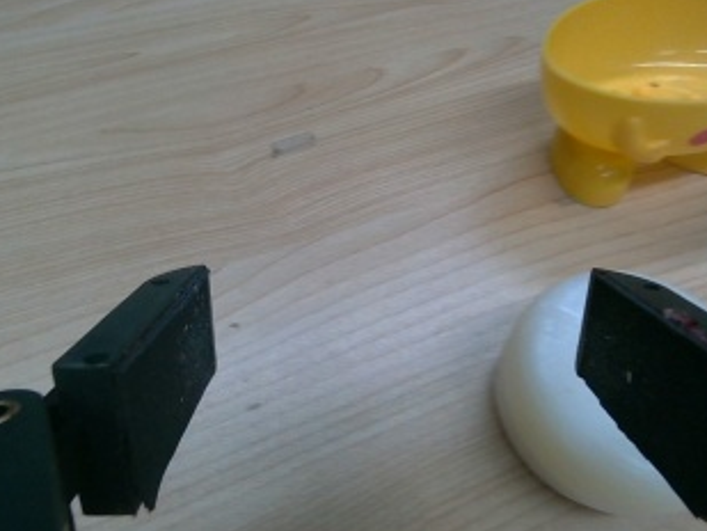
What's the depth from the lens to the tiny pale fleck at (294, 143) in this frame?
8.9 in
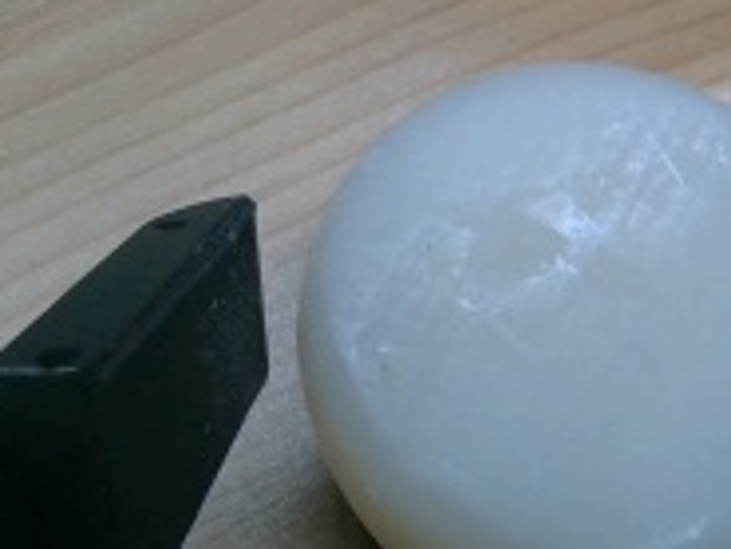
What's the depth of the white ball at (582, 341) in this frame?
3.4 in
